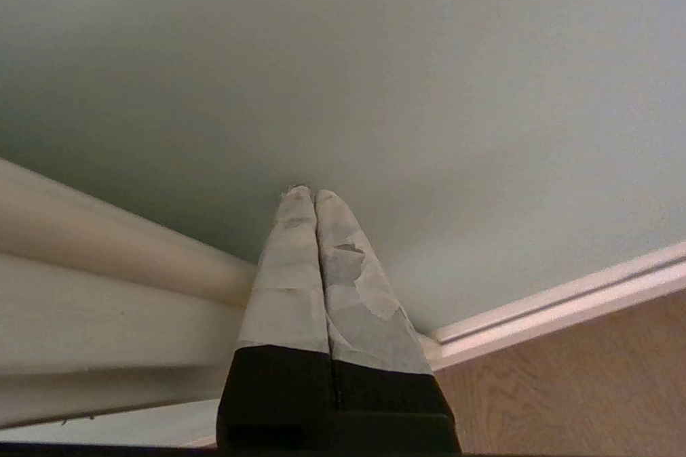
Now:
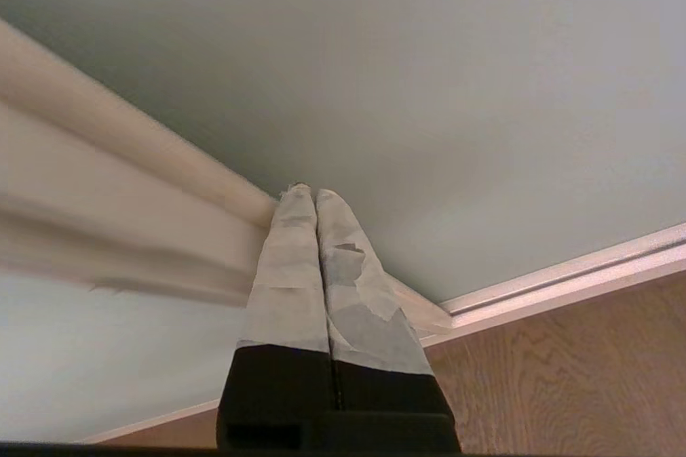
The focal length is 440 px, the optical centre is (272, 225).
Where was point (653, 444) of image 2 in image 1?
out of view
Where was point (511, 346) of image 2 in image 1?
[478, 382]
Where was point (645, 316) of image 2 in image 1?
[603, 349]
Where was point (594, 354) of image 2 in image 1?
[558, 388]
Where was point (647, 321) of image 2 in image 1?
[606, 354]
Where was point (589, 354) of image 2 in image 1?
[553, 388]
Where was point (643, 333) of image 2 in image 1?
[602, 366]
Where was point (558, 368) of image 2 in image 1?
[524, 403]
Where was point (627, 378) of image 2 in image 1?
[590, 412]
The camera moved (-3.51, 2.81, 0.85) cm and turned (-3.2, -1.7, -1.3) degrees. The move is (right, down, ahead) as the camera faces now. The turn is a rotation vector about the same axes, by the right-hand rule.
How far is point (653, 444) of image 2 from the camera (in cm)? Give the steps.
Same point in image 1: out of view, so can't triangulate
Depth ≈ 60.7 cm
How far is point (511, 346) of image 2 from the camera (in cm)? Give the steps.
Same point in image 1: (478, 382)
Lens distortion: small
Without the rotation = (478, 382) rotated by (3.2, 1.7, 1.3) degrees = (487, 362)
Disparity in x = 487 - 511 = -24 px
Pixels from centre = 487 - 272 = 215 px
Depth = (focal length * move right - pixels from centre * move ahead) / disparity = (440 * (-3.51) - 215 * 0.85) / (-24) = (-1544.4 - 182.75) / (-24) = -1727.15 / (-24) = 72.0 cm
